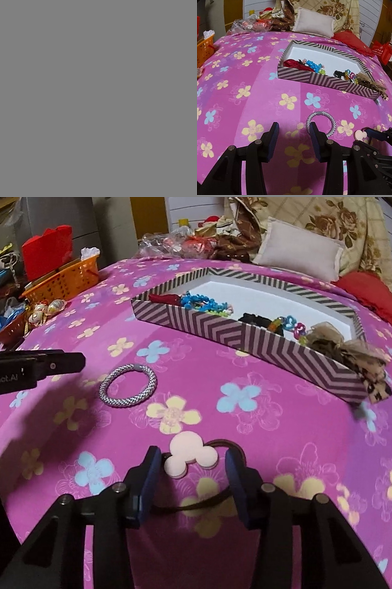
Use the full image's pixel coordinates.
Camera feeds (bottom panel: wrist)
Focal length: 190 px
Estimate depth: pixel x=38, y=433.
14.6 cm
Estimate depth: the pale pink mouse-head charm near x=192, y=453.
12.3 cm
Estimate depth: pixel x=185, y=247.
75.2 cm
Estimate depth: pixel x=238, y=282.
34.4 cm
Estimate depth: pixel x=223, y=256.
74.3 cm
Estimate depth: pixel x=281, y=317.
21.6 cm
